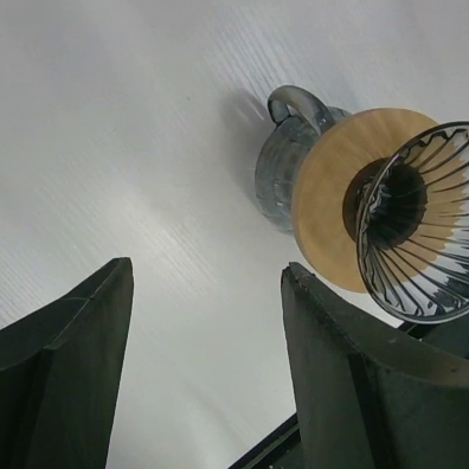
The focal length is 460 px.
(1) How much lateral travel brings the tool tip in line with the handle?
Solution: 5.6 centimeters right.
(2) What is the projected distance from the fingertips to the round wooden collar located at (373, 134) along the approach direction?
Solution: 13.8 centimeters.
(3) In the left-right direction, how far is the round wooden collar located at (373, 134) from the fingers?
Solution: 10.2 centimeters right.
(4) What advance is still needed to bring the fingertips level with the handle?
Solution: 18.1 centimeters.
